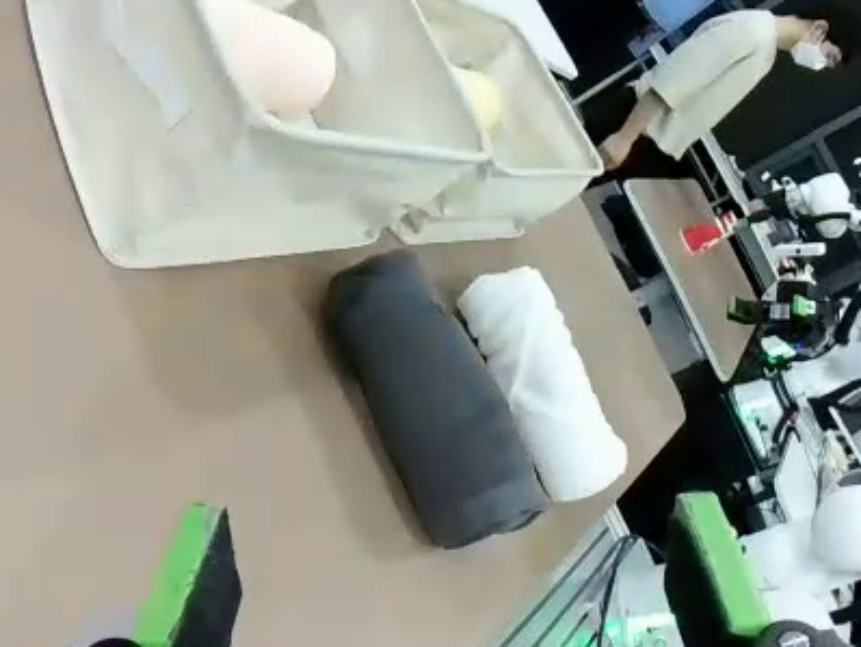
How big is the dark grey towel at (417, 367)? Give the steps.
Actual size ≈ 19.7 cm
Edges: (366, 262), (497, 531)
Size in the image = √((497 - 366)² + (531 - 262)²) = 299 px
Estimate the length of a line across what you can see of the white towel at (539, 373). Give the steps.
Actual size ≈ 20.7 cm
Edges: (493, 275), (596, 492)
Size in the image = √((596 - 493)² + (492 - 275)²) = 240 px
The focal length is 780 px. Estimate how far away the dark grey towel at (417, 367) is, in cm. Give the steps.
Distance = focal length × actual size / size in the image = 780 × 19.7 / 299 = 51.4 cm
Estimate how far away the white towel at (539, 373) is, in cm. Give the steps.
Distance = focal length × actual size / size in the image = 780 × 20.7 / 240 = 67.3 cm
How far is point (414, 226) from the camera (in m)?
0.69
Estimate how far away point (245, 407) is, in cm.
45.3
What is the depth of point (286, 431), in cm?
47.2
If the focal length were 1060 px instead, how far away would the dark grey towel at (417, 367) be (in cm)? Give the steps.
Distance = focal length × actual size / size in the image = 1060 × 19.7 / 299 = 69.8 cm
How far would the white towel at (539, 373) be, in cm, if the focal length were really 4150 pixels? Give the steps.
Distance = focal length × actual size / size in the image = 4150 × 20.7 / 240 = 357.9 cm
